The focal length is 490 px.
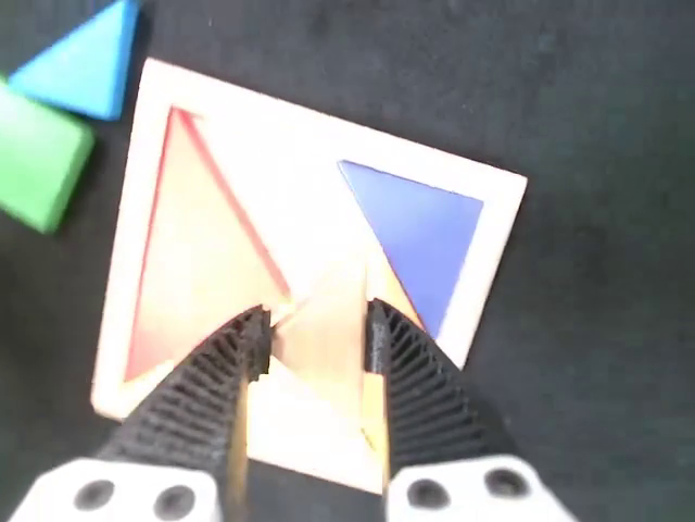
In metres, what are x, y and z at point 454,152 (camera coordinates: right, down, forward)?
(0.037, -0.033, 0.160)

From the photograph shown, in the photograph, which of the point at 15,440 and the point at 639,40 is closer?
the point at 639,40

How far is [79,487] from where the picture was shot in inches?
2.85

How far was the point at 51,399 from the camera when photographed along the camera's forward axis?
0.19 meters

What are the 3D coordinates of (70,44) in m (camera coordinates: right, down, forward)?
(-0.086, -0.067, 0.157)

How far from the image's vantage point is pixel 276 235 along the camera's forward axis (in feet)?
0.55

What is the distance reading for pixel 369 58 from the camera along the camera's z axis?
156 mm

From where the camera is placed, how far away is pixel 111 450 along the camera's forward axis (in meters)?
0.08

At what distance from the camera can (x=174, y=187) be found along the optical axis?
0.16 metres

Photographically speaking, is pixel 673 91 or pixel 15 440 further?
pixel 15 440

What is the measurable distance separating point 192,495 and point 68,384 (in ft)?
0.47

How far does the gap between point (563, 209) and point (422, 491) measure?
116 mm

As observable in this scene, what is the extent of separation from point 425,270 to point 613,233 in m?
0.06

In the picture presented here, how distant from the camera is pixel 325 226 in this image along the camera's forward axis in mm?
166

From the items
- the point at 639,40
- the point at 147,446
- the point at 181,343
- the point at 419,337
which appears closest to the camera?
the point at 147,446

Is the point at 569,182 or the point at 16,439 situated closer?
the point at 569,182

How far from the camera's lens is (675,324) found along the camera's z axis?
167mm

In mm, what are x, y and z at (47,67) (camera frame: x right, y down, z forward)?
(-94, -60, 158)

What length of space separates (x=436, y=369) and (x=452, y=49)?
102mm

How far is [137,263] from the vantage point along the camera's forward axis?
0.561 ft

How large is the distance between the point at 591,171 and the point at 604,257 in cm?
2.9

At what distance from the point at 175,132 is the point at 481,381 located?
13.5cm

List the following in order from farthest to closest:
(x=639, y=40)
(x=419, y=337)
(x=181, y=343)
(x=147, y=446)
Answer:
(x=181, y=343) > (x=639, y=40) > (x=419, y=337) > (x=147, y=446)
